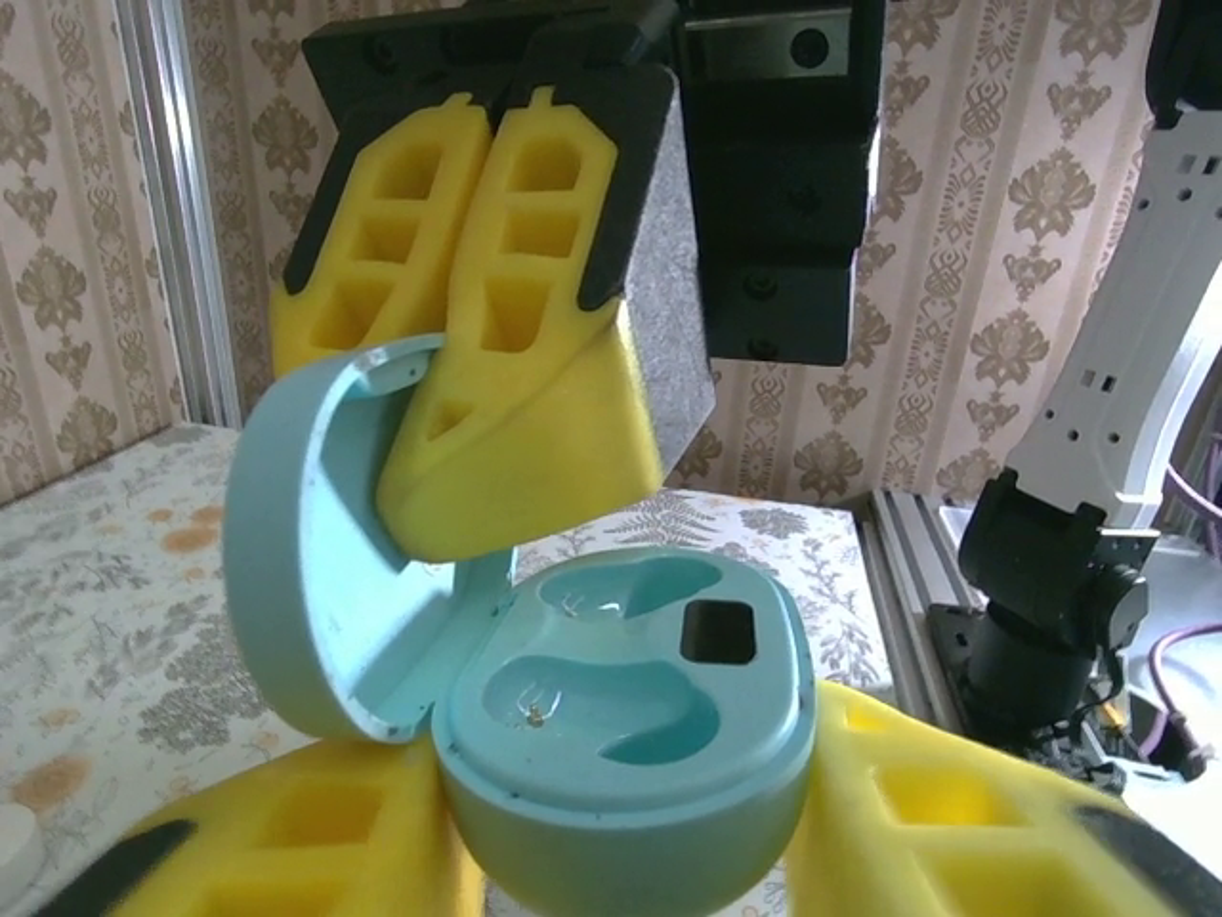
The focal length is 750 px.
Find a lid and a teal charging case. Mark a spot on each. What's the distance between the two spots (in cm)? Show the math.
Lid: at (354, 631), depth: about 7.7 cm
Teal charging case: at (613, 705), depth: about 8.6 cm
Gap across the image: about 2.9 cm
Depth gap = 8.6 - 7.7 = 0.9 cm
Total distance = sqrt(gap across the image^2 + depth gap^2) = sqrt(2.9^2 + 0.9^2) = 3.0 cm
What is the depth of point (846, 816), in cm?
7.0
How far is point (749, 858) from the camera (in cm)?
7.5
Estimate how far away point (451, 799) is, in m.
0.077
